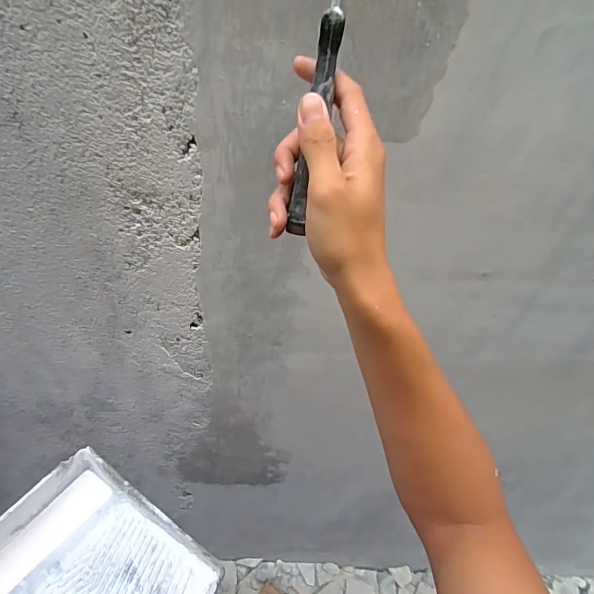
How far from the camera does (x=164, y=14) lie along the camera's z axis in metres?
0.35

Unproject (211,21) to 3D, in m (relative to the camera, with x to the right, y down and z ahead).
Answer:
(-0.077, -0.226, 0.363)

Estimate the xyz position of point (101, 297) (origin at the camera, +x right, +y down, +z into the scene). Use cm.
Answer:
(-27.7, 0.3, 54.4)

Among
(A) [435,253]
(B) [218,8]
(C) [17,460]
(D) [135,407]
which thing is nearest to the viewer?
(B) [218,8]

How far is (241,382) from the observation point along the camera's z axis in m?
0.70

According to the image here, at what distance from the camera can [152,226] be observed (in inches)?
19.04

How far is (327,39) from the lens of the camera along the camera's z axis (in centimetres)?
30.1

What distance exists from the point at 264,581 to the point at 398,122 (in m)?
1.56

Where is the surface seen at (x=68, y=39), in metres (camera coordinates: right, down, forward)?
(-0.201, -0.221, 0.355)

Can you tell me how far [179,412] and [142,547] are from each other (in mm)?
240

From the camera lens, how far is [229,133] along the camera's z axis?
0.42 m

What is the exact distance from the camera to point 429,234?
0.51 m

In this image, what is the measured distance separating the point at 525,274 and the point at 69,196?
1.857 feet

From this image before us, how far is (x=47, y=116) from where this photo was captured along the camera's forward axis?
0.39 metres

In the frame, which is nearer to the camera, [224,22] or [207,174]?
[224,22]

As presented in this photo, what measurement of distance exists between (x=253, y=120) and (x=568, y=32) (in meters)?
0.27

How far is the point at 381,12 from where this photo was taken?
1.236ft

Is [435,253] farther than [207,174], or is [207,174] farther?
[435,253]

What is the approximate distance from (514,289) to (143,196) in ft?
1.60

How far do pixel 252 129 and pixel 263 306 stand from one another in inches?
9.52

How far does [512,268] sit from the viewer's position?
1.878 ft

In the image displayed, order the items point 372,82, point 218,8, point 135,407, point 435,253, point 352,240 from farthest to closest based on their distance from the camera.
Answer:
point 135,407
point 435,253
point 372,82
point 218,8
point 352,240

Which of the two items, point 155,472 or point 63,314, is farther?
point 155,472
